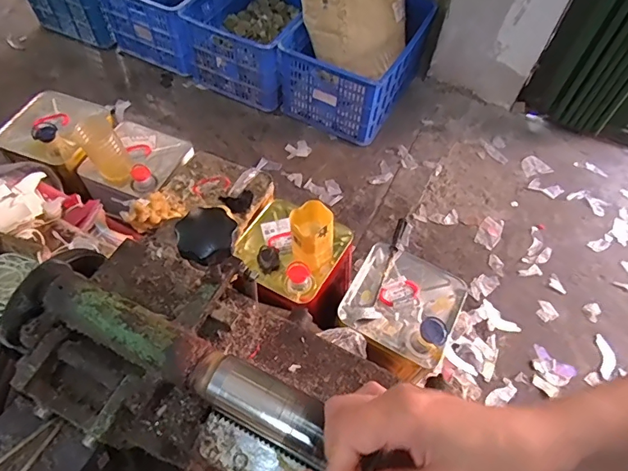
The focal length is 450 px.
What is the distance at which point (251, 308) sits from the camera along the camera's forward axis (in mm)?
383

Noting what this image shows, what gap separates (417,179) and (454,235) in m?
0.259

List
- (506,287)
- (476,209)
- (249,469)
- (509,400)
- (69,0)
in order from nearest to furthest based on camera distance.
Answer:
(249,469)
(509,400)
(506,287)
(476,209)
(69,0)

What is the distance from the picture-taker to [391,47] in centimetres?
166.5

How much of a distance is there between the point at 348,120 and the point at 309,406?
1.513 meters

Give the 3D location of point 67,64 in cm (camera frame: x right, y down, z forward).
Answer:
(-107.4, -74.6, 194.4)

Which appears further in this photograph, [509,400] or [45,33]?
[45,33]

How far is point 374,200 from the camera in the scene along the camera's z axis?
1626 millimetres

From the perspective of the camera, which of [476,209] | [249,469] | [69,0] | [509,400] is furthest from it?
[69,0]

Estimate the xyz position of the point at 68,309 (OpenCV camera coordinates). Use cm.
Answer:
(-18.5, 5.6, 33.7)

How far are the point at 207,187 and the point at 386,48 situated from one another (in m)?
0.927

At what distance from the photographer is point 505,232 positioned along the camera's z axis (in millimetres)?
1601

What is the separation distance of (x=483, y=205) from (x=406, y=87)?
61.9 centimetres

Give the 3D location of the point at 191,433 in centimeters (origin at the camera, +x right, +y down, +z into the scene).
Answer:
(-9.0, 14.6, 32.8)

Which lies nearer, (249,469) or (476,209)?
(249,469)

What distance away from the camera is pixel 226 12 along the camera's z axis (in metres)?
1.927

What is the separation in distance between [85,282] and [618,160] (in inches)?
85.21

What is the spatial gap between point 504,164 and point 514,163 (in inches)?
2.02

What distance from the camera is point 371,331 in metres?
0.962

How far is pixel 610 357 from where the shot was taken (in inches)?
54.28

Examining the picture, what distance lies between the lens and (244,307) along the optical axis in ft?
1.253

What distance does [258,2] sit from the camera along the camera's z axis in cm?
198.5
